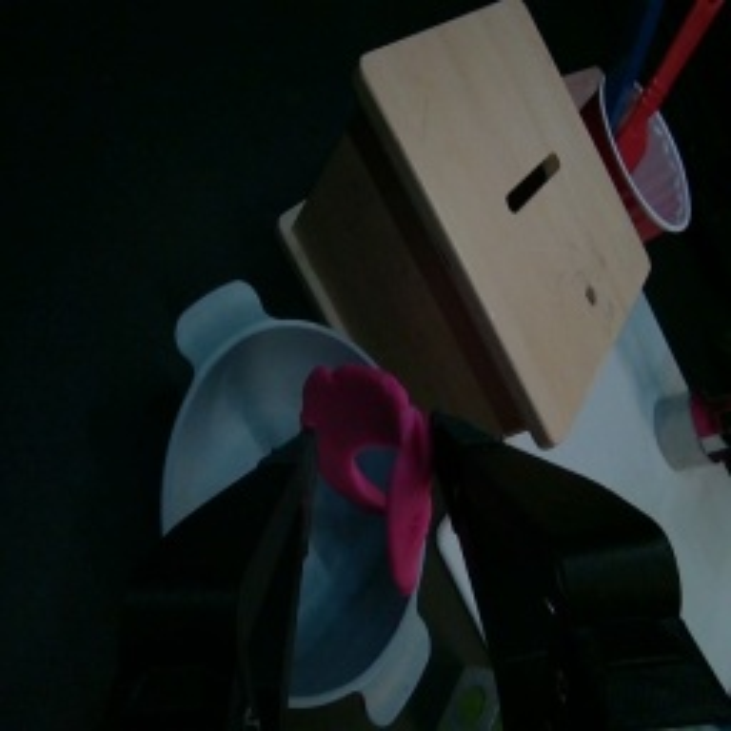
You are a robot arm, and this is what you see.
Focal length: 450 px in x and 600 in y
- Tell me which of pixel x=615, y=546 and the wooden box located at x=484, y=201 sits nearer to the lens. Return JSON.
- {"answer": "pixel x=615, y=546"}
- Tell me which of pixel x=603, y=472 and the blue-grey bowl located at x=246, y=429 sits nearer to the lens. Return JSON.
- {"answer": "blue-grey bowl located at x=246, y=429"}
- Tell me which of pixel x=541, y=358 and pixel x=187, y=115 sits nearer to the lens. Return JSON.
- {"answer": "pixel x=541, y=358"}
- Tell me which of pixel x=555, y=569 and pixel x=506, y=392 sits nearer to the lens. Return JSON.
- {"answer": "pixel x=555, y=569"}
- What's the depth of pixel x=209, y=366 in this frame in cm? Return JSON.
- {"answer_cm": 20}
- How far would I have to move to get from the wooden box located at x=484, y=201 to the blue-grey bowl located at x=246, y=429 in a straight line in cm? Return JSON.
- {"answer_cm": 15}
- I need the actual distance from pixel x=209, y=366 to pixel x=603, y=472, not the on-screen one. I need it in cm. Return JSON.
- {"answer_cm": 35}
